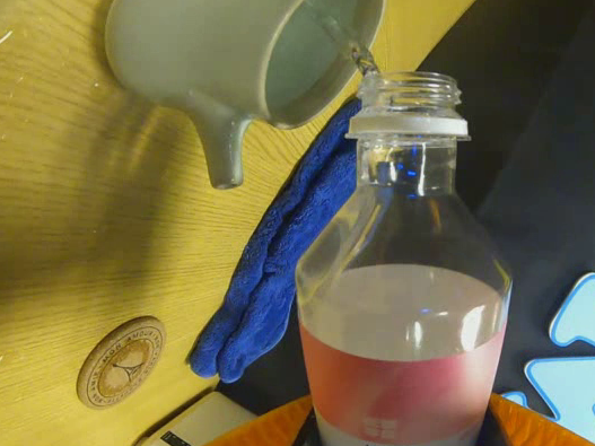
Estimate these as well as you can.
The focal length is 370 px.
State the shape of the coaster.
Round, like a disc
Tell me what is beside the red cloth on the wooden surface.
The cloth is blue, not red, and a round coaster lies near it.
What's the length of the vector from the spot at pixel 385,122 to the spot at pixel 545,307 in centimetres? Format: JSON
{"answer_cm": 39.8}
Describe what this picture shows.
Clear liquid pours from a pale grey-green ceramic vessel into an open plastic bottle, with a rolled blue cloth and a round coaster on a yellowish wooden surface nearby.
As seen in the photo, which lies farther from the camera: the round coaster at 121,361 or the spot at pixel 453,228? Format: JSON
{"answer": "round coaster at 121,361"}
